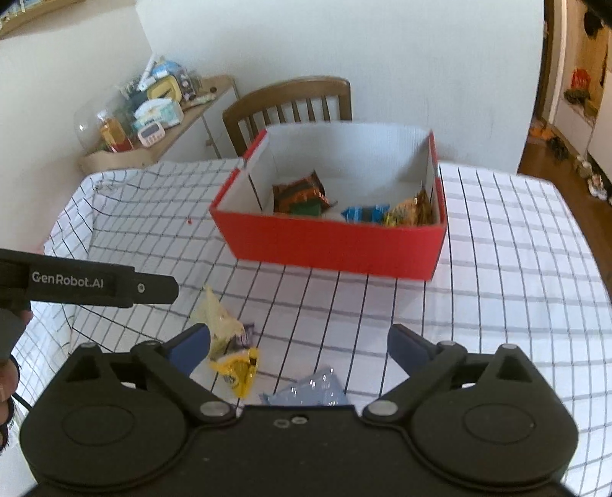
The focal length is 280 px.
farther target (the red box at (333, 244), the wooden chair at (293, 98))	The wooden chair.
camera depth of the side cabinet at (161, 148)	70 centimeters.
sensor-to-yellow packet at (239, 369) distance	29 centimeters.
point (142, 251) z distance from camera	48 centimeters.
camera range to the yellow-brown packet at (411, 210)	32 centimeters.
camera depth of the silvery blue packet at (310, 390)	29 centimeters.
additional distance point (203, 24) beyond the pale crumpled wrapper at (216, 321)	48 centimeters.
